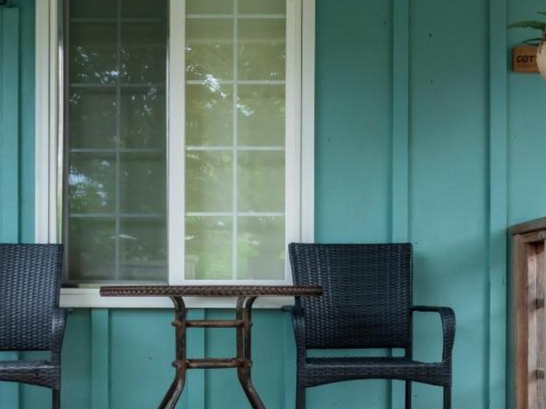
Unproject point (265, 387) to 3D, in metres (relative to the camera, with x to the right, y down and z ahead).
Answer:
(-0.03, 0.70, 3.06)

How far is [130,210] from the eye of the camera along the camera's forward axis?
3.15 m

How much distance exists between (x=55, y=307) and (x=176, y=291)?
1.76 feet

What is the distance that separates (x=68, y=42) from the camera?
125 inches

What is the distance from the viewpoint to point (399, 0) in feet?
10.4

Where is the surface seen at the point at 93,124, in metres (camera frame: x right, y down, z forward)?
(-0.71, -0.31, 3.17)

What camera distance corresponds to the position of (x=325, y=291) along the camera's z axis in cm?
289

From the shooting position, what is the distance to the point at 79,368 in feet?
9.94

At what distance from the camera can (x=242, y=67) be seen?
319 centimetres

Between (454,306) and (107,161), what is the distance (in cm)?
146

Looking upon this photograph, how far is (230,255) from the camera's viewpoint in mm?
3146

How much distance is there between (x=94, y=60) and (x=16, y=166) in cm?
52

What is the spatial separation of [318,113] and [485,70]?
0.67 metres

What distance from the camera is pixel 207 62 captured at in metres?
3.18

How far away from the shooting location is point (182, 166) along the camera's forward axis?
123 inches

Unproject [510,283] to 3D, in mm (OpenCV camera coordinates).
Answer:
(903, 305, 3126)

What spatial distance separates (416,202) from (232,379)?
976mm

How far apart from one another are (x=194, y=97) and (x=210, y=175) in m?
0.31
